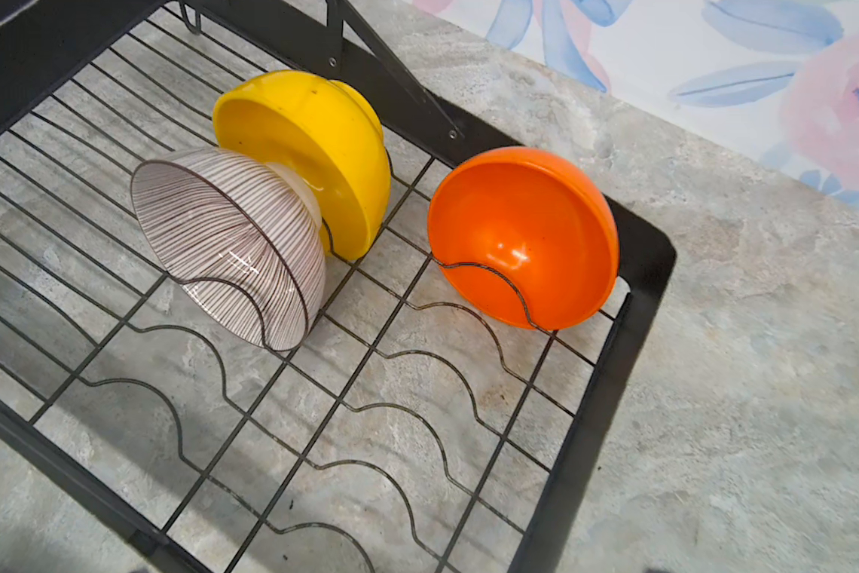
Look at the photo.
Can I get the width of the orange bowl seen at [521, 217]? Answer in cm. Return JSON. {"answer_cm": 11}
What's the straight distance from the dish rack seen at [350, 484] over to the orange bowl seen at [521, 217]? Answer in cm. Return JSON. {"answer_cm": 18}
